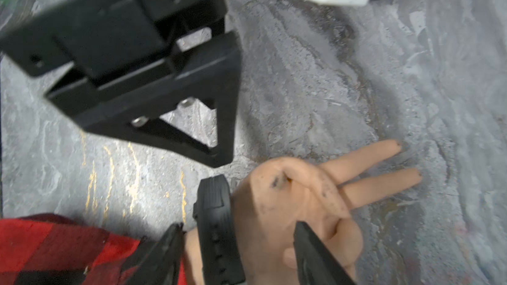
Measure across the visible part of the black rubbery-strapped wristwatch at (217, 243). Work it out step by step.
True span ≈ 2.0 cm
Endpoints: (200, 247), (236, 240)
Apparent span = √((236 - 200)² + (247 - 240)²) = 37 px
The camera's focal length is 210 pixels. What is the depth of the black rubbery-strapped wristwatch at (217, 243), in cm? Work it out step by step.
Distance = focal length · true span / apparent span = 210 · 2.0 / 37 = 11.4 cm
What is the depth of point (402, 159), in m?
0.21
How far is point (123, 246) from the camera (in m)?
0.17
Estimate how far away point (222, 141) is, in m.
0.12
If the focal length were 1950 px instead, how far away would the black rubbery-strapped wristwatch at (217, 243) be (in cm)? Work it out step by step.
Distance = focal length · true span / apparent span = 1950 · 2.0 / 37 = 105.4 cm
